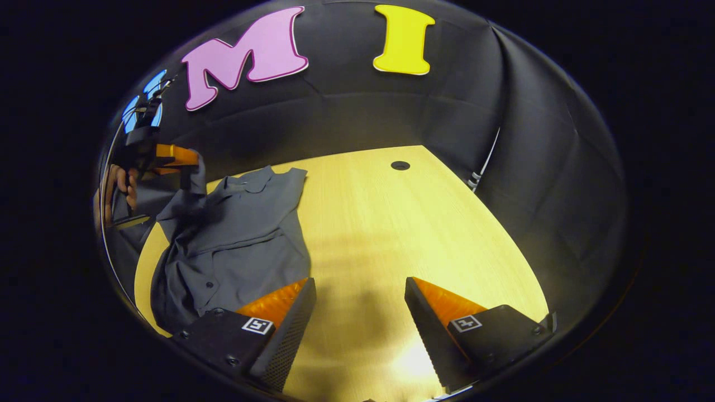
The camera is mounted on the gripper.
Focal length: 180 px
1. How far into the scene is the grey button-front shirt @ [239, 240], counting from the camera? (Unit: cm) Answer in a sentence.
In this image, the depth of the grey button-front shirt @ [239, 240] is roughly 29 centimeters.
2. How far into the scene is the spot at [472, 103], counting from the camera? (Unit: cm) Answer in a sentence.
In this image, the depth of the spot at [472, 103] is roughly 42 centimeters.
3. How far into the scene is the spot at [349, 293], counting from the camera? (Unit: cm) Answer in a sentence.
In this image, the depth of the spot at [349, 293] is roughly 23 centimeters.
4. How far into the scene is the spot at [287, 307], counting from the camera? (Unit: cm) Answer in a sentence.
In this image, the depth of the spot at [287, 307] is roughly 9 centimeters.
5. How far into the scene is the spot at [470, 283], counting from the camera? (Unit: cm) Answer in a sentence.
In this image, the depth of the spot at [470, 283] is roughly 21 centimeters.
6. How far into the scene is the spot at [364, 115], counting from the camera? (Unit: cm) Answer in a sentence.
In this image, the depth of the spot at [364, 115] is roughly 46 centimeters.
